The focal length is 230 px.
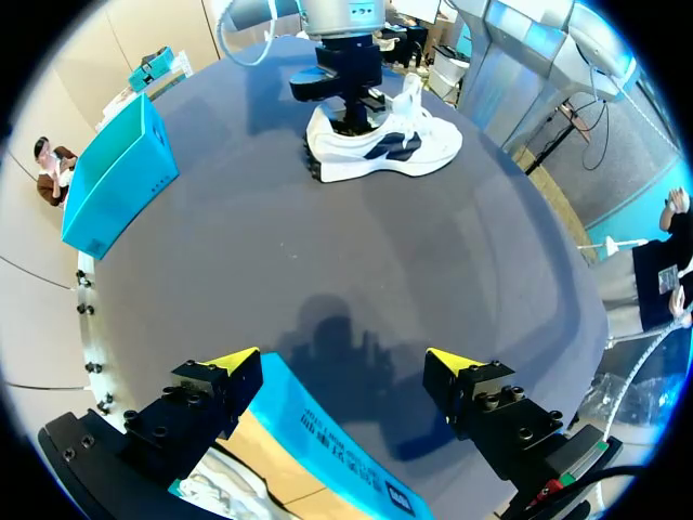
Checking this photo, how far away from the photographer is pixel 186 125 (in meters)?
0.418

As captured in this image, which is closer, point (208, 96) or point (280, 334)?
point (280, 334)

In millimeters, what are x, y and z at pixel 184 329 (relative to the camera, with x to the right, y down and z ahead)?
(-250, 101, 284)

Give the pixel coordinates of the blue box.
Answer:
[114,174]

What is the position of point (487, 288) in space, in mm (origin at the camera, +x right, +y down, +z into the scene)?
(230, 38, 316)

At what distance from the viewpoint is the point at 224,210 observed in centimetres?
34.1

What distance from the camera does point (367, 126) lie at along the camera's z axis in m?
0.298

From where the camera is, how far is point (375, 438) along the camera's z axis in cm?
25.1

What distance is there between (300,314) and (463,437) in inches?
10.29

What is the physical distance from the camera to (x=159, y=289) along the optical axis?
299 millimetres

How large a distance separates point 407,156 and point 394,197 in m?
0.082

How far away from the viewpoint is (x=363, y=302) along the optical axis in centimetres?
30.6

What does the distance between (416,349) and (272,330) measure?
198 millimetres

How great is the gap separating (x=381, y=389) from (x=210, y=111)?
2.377 feet

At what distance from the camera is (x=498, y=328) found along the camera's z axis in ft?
0.979

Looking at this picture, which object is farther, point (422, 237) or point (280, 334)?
point (422, 237)

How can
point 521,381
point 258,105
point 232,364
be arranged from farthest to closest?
point 258,105 → point 521,381 → point 232,364

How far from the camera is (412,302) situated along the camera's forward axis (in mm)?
308

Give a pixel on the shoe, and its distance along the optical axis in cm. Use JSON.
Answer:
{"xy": [378, 147], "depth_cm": 32.1}
